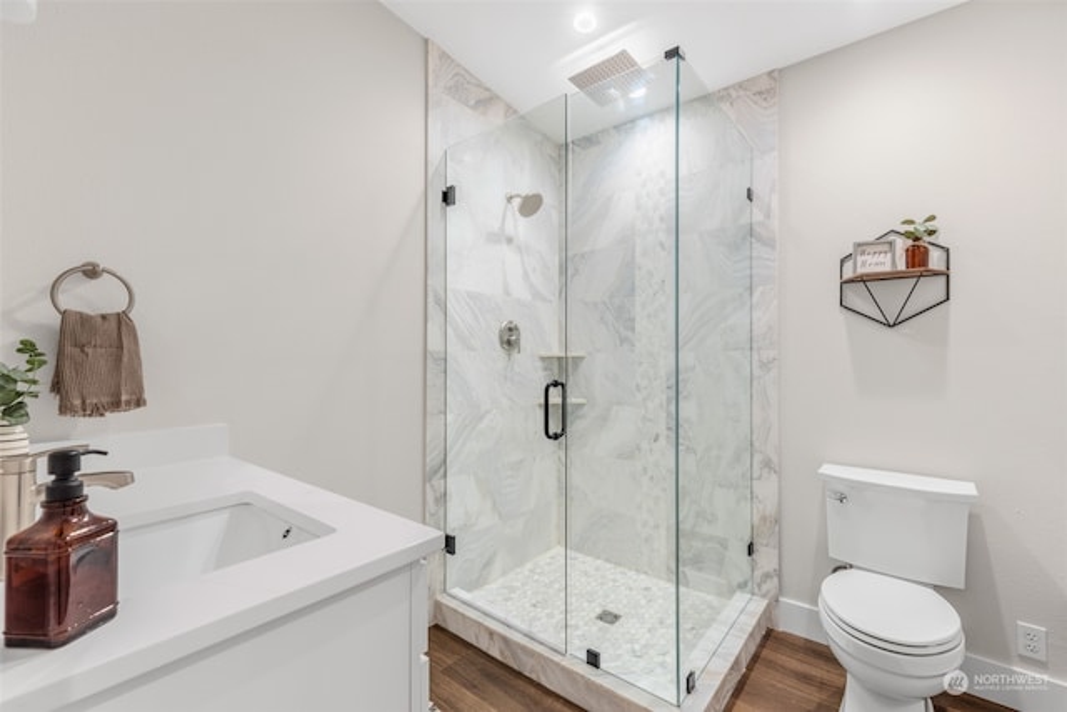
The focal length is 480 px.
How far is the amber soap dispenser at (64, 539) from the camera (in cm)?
51.6
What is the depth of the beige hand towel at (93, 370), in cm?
117.7
